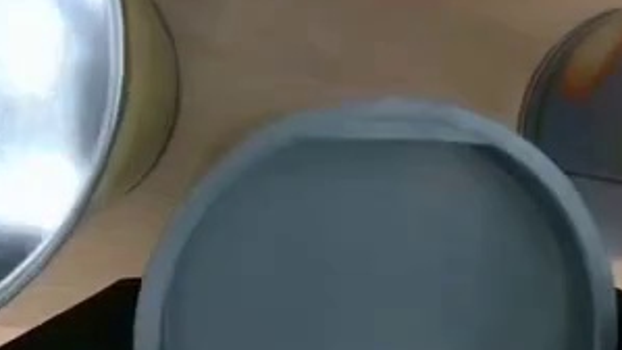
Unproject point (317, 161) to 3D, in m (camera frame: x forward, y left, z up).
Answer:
(0.095, -0.001, 0.002)

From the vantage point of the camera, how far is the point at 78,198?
0.07 meters

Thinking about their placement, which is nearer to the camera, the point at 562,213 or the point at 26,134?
the point at 26,134

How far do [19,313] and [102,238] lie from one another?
28mm

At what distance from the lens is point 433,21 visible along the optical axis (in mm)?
170

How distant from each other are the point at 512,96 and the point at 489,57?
1.2 centimetres

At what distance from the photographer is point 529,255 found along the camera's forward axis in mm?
99

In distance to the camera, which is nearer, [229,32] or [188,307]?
[188,307]

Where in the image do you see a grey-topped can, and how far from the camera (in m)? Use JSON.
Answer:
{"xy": [383, 319], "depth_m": 0.099}

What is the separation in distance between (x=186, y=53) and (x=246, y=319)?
8.5cm

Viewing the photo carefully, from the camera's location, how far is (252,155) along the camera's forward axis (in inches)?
3.43

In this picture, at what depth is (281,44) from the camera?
16.5cm

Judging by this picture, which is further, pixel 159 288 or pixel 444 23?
pixel 444 23

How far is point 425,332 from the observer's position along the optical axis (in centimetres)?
10.0

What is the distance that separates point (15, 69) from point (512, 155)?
62 mm

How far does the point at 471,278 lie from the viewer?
99 millimetres

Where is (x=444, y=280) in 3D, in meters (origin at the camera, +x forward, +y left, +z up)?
(0.099, -0.019, -0.015)

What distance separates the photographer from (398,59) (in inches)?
6.67
